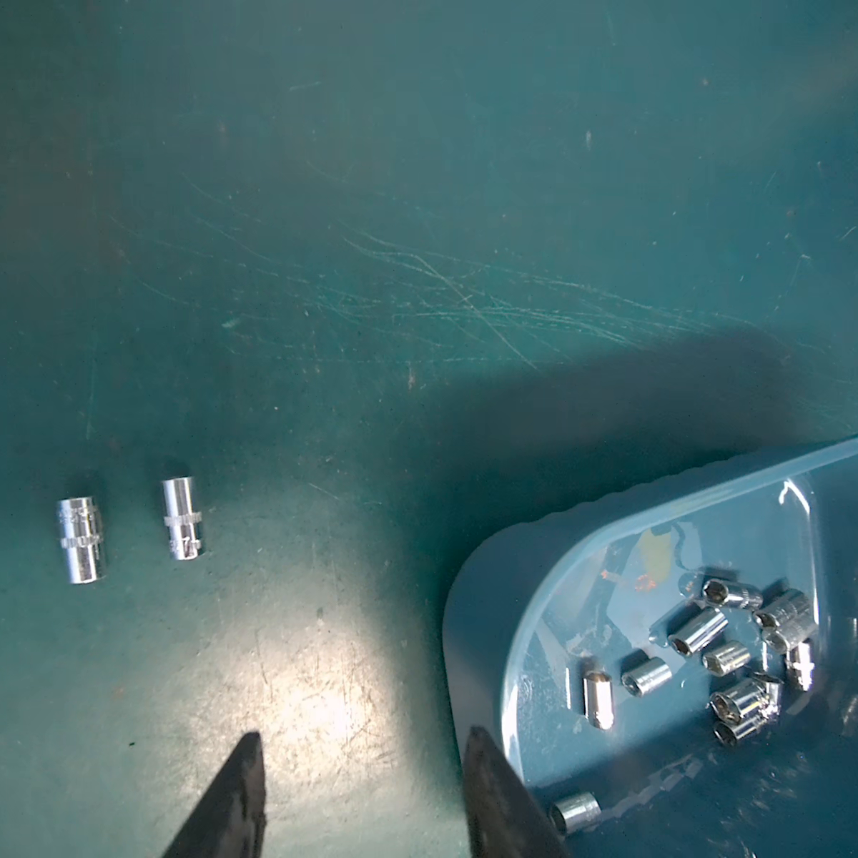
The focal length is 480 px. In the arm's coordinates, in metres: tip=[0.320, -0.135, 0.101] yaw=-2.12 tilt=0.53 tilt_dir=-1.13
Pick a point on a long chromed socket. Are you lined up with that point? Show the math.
Long chromed socket: pixel (80, 516)
Spot straight below the gripper: (296, 584)
Offset right in the picture ~ -0.068 m
Offset up in the picture ~ 0.029 m
Picture right, in the arm's axes = (cos(yaw), sin(yaw)) = (cos(-2.12), sin(-2.12)) = (-0.522, -0.853)
Picture up, in the arm's axes = (-sin(yaw), cos(yaw)) = (0.853, -0.522)
Move = offset right * picture right + offset up * picture up = -0.068 * (-0.522, -0.853) + 0.029 * (0.853, -0.522) = (0.060, 0.043) m
Goal = tip + move = (0.320, -0.135) + (0.060, 0.043) = (0.380, -0.092) m
Length of the move = sqrt(0.060**2 + 0.043**2) = 0.074 m
Lined up (within 0.02 m)? 0.074 >= 0.02, so no
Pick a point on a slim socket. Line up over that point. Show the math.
Slim socket: pixel (704, 627)
Spot straight below the gripper: (296, 584)
Offset right in the picture ~ 0.198 m
Offset up in the picture ~ -0.037 m
Picture right, in the arm's axes = (cos(yaw), sin(yaw)) = (cos(-2.12), sin(-2.12)) = (-0.522, -0.853)
Picture up, in the arm's axes = (-sin(yaw), cos(yaw)) = (0.853, -0.522)
Move = offset right * picture right + offset up * picture up = 0.198 * (-0.522, -0.853) + (-0.037) * (0.853, -0.522) = (-0.135, -0.150) m
Goal = tip + move = (0.320, -0.135) + (-0.135, -0.150) = (0.185, -0.285) m
Length of the move = sqrt((-0.135)**2 + (-0.150)**2) = 0.202 m
Already lined up (within 0.02 m)? 0.202 >= 0.02, so no
